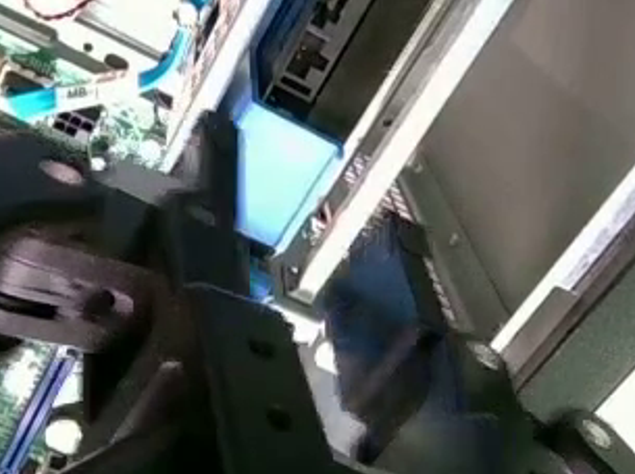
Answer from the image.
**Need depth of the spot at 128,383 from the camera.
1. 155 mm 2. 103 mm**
2

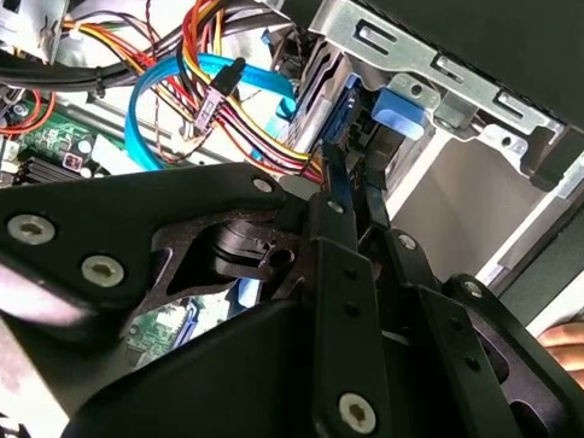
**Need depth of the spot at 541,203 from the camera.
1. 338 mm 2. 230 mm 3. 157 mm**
3

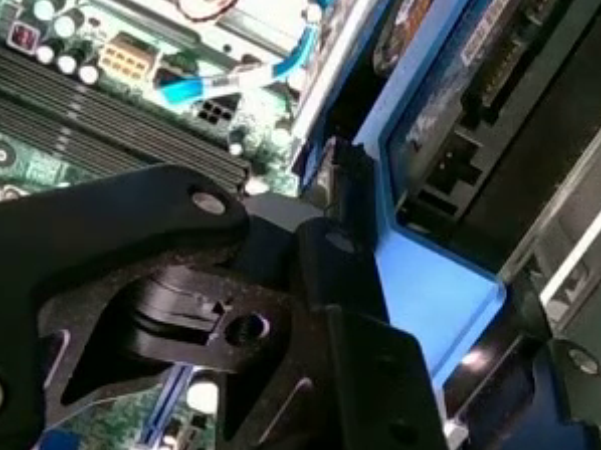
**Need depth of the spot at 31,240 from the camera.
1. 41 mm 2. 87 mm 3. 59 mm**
2

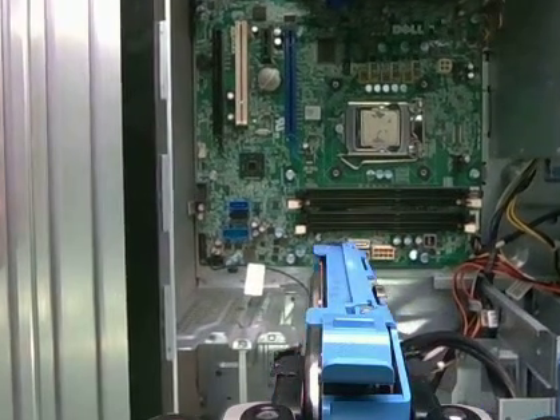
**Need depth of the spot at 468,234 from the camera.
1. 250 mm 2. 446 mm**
2

